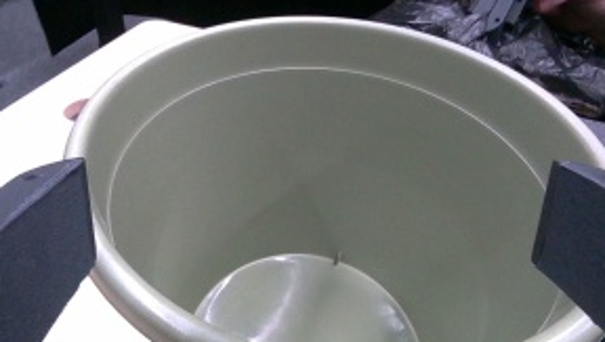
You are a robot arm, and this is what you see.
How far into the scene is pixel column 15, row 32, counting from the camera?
200.4 centimetres
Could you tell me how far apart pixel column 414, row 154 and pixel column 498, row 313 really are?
10.1 centimetres
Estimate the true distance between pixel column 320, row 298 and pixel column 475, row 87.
17.5 centimetres
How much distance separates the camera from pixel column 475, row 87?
24.3 centimetres
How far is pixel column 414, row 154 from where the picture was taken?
28.2 centimetres
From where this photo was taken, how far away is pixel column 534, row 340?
12.6 centimetres
